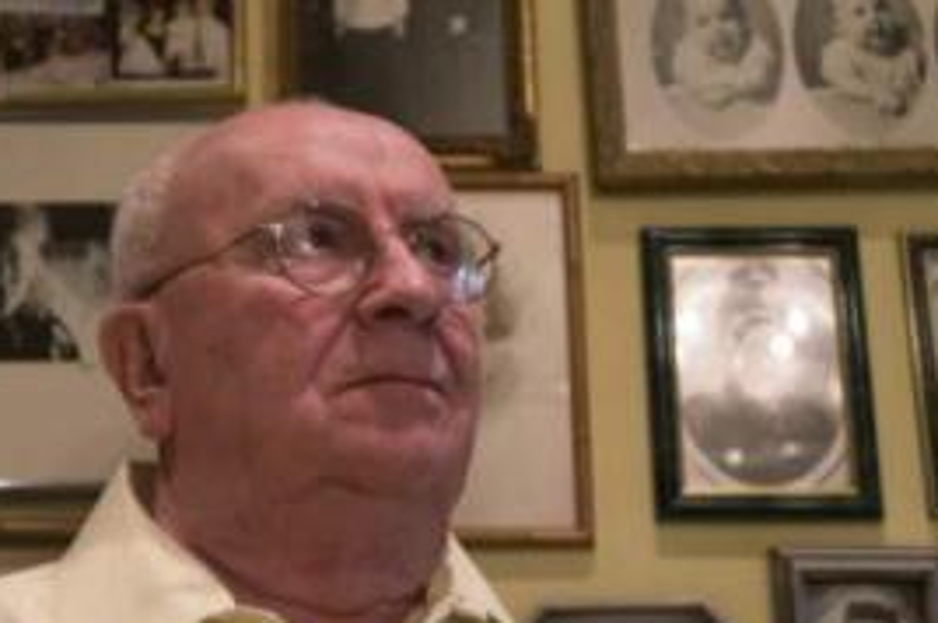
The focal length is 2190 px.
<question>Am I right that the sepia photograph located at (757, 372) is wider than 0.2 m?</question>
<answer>no</answer>
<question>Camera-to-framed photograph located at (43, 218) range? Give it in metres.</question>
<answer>1.67 m or so.</answer>
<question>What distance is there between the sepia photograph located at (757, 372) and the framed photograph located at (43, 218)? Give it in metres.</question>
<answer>That's roughly 0.55 m.</answer>
